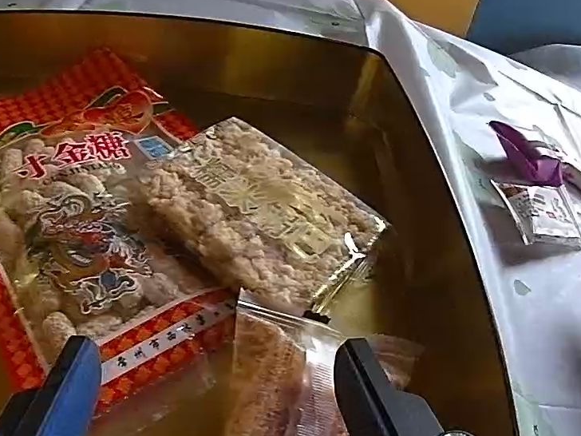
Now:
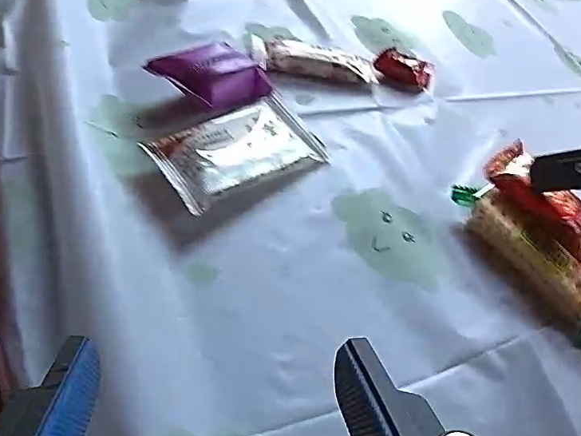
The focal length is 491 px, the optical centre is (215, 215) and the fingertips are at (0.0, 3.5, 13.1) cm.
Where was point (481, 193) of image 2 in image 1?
out of view
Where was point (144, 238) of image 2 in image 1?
[489, 246]
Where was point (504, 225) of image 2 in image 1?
out of view
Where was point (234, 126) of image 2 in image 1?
[546, 196]
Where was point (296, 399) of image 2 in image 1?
[563, 392]
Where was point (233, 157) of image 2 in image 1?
[546, 217]
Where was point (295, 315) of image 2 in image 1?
[566, 338]
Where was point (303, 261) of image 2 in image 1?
[571, 306]
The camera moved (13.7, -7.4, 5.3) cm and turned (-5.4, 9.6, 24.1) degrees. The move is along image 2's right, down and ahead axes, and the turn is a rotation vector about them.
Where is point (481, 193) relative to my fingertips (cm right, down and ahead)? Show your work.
In image 1: out of view, so can't triangulate
Depth: about 23.0 cm
Right of the camera: about 13.9 cm
Down from the camera: about -1.1 cm
Offset = (right, down, depth) - fingertips = (13.9, -1.1, 23.0) - (0.0, 3.5, 13.1) = (13.9, -4.6, 9.9) cm
Between the fingers? no
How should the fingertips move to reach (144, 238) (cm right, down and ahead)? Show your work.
In image 1: (489, 246)
Lens distortion: too large to triangulate
Depth: about 22.0 cm
Right of the camera = (x - centre x) * depth / focal length = (144 - 215) * 22.0 / 491 = -3.2 cm
Down from the camera = (y - centre y) * depth / focal length = (238 - 215) * 22.0 / 491 = 1.0 cm
Offset = (right, down, depth) - fingertips = (-3.2, 1.0, 22.0) - (0.0, 3.5, 13.1) = (-3.2, -2.5, 8.9) cm
Between the fingers? no
